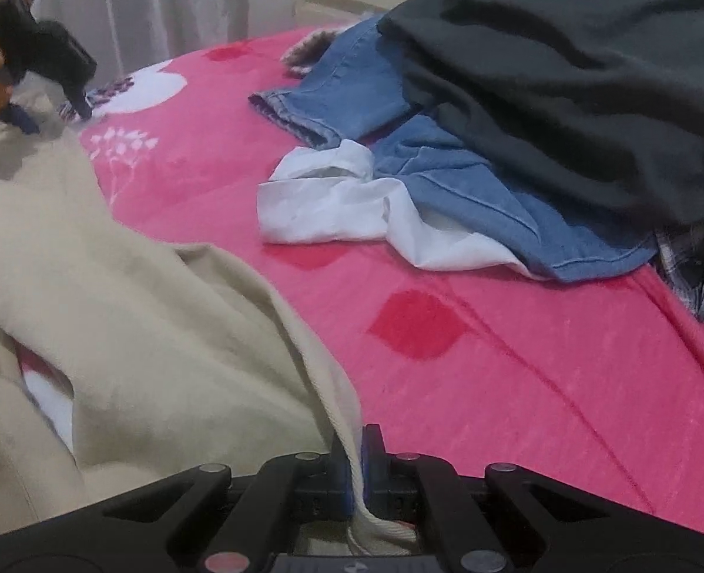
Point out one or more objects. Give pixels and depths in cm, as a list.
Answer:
- black garment (613, 75): 23.5 cm
- white shirt (337, 205): 28.4 cm

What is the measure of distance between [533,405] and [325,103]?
11.91 inches

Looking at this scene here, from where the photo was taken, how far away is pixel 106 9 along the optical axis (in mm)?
911

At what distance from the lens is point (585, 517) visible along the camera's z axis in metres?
0.065

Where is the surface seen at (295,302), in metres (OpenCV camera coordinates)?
(-0.031, 0.009, 0.245)

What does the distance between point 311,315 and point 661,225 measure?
0.839 ft

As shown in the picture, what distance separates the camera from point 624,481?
175mm

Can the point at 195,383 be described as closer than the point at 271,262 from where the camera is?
Yes

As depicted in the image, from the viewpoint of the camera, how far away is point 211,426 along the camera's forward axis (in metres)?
0.145

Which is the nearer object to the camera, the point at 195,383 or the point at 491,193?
the point at 195,383

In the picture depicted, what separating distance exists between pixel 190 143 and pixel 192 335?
0.792 feet

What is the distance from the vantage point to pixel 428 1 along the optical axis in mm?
345

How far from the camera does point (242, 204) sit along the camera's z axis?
11.69 inches

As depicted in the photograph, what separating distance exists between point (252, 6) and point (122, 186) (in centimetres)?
126.3

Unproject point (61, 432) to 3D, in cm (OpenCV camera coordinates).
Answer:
(-13.1, 6.2, 15.7)

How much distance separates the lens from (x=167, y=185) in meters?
0.305

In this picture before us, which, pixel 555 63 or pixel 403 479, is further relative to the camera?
pixel 555 63

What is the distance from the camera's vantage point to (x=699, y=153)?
22.8 centimetres
